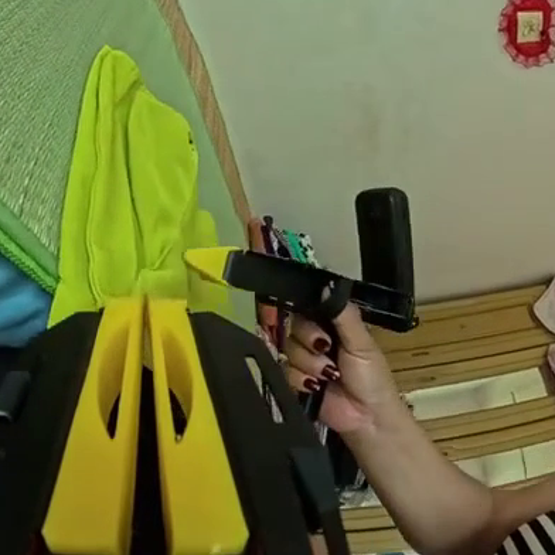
Prompt: The spot at pixel (89, 53) is how far from the camera in metres?
Response: 0.626 m

Prompt: How much distance separates the camera from the spot at pixel (305, 143) in metres?
Response: 2.554 m

Prompt: does the spot at pixel (186, 184) sit closer to the lens than the spot at pixel (399, 126) does
Answer yes or no.
Response: yes

Prompt: Depth reading at the spot at pixel (119, 203) in metres?
Response: 0.510 m

Prompt: Report the depth difference of the spot at pixel (278, 140) with respect to the spot at pixel (112, 187). Answer in metres.
Response: 2.011 m

